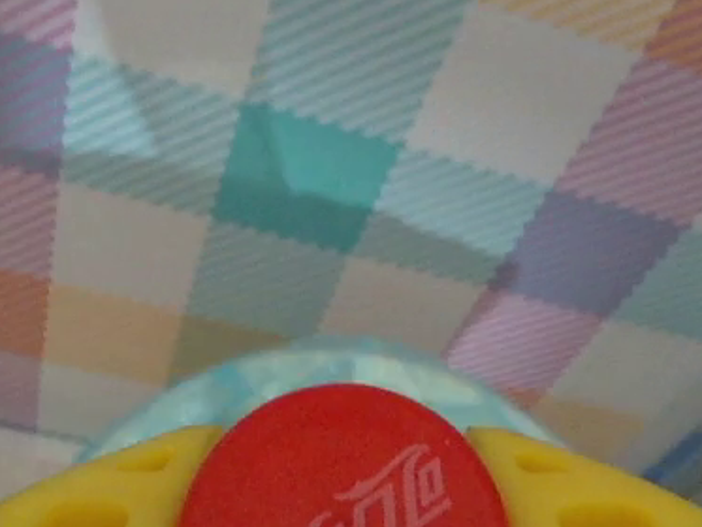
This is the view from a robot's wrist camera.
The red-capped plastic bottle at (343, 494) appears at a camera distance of 0.07 m.
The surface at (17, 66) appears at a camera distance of 0.36 m.
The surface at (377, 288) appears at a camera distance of 0.47 m.
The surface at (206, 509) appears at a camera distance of 0.07 m.
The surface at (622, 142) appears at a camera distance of 0.39 m.
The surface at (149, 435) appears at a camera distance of 0.28 m.
